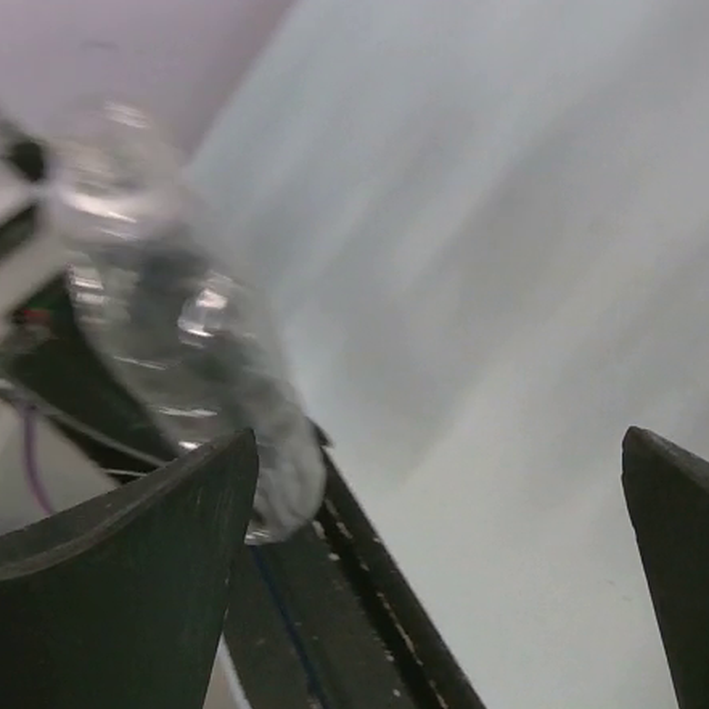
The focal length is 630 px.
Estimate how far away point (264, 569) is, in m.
0.455
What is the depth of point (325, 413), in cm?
46.8
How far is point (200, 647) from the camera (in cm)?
11.5
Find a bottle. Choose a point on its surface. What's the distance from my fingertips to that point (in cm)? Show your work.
Where the fingertips would meet: at (437, 440), depth: about 14.9 cm
Bottle: at (180, 328), depth: about 19.5 cm
Forward = object depth - fingertip depth = 19.5 - 14.9 = 4.6 cm
Right of the fingertips: about -8.0 cm
Down from the fingertips: about -2.9 cm
Straight-line distance = sqrt(forward^2 + right^2 + down^2) = sqrt(4.6^2 + (-8.0)^2 + (-2.9)^2) = 9.7 cm
